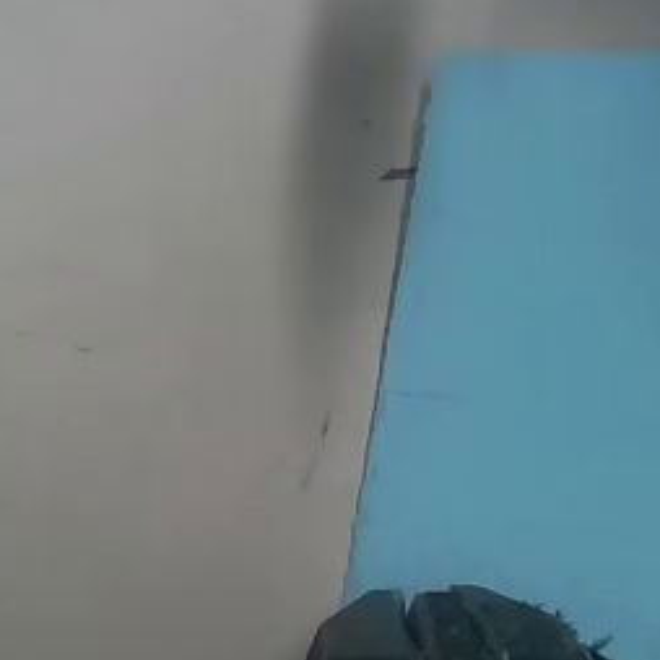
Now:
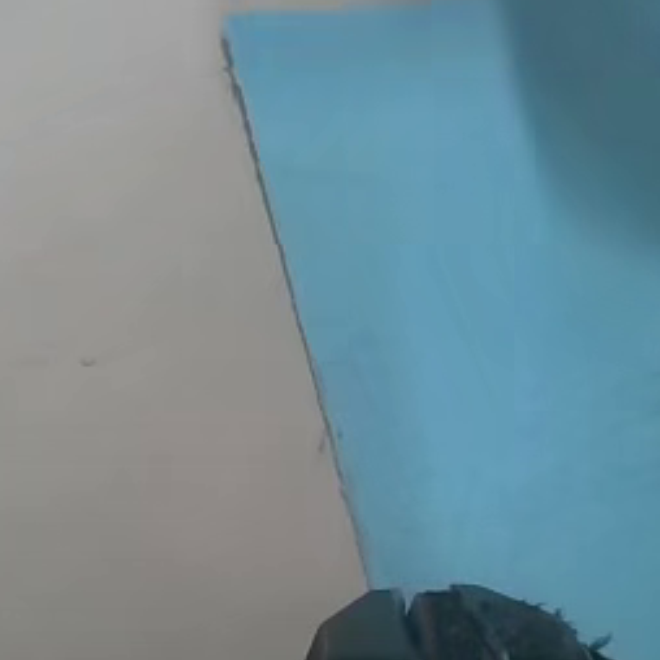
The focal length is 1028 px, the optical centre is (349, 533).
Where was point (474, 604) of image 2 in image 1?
on the gripper
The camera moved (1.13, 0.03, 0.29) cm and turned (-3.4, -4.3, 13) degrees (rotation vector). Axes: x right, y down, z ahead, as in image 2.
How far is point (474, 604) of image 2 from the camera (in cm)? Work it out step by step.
Same point in image 1: it moves with the camera, so can't triangulate
Depth by eye: about 7.8 cm
